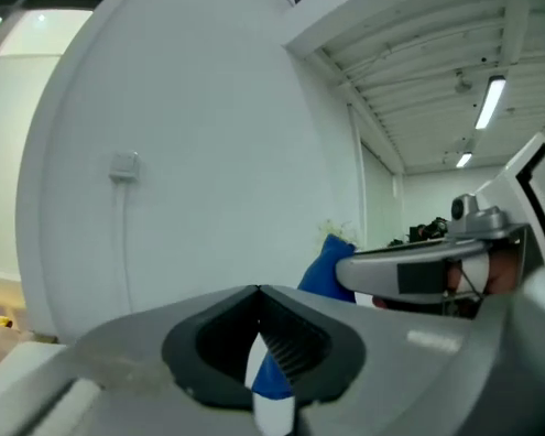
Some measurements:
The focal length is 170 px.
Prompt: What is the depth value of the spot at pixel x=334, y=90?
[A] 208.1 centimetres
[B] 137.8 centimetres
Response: B

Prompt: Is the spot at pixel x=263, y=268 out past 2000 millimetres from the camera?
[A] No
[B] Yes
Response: A

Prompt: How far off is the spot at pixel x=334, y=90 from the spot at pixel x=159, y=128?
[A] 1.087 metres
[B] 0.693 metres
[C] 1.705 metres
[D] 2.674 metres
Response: C

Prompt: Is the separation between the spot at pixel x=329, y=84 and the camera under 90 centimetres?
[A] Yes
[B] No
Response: B

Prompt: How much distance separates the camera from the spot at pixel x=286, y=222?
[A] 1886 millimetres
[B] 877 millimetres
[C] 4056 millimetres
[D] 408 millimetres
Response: B

